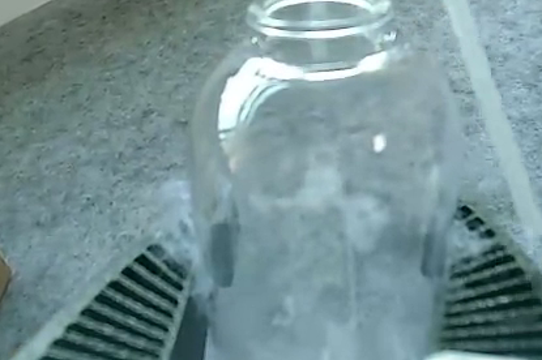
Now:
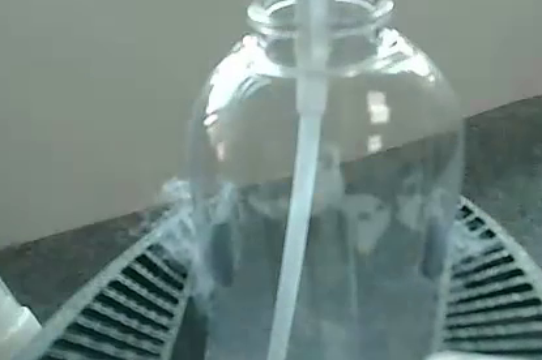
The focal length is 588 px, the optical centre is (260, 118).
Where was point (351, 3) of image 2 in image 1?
moved
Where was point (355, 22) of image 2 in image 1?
moved
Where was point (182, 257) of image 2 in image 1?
moved
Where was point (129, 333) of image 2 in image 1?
on the gripper
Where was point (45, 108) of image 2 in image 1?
out of view
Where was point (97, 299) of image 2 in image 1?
on the gripper
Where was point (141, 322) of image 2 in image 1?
on the gripper
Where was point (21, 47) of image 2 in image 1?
out of view
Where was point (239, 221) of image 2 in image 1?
moved
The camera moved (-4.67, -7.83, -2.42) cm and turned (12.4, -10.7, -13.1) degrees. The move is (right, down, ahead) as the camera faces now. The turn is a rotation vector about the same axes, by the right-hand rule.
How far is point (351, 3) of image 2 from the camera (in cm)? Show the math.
In image 1: it moved, so can't triangulate
Estimated depth ≈ 9.6 cm
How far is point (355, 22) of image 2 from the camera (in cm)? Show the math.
In image 1: it moved, so can't triangulate
Estimated depth ≈ 9.7 cm
